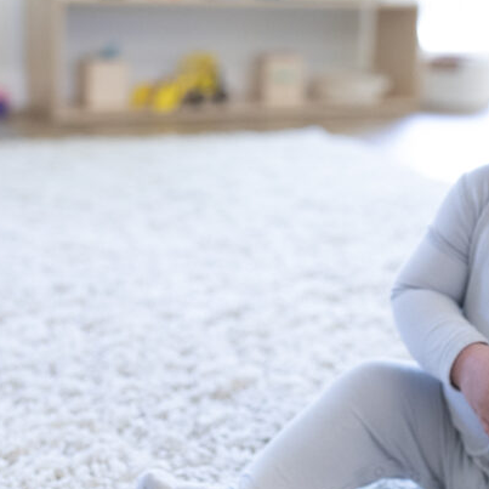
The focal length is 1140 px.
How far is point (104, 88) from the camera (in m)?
3.475
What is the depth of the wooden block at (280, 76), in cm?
378.3
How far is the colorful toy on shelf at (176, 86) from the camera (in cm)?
362.5
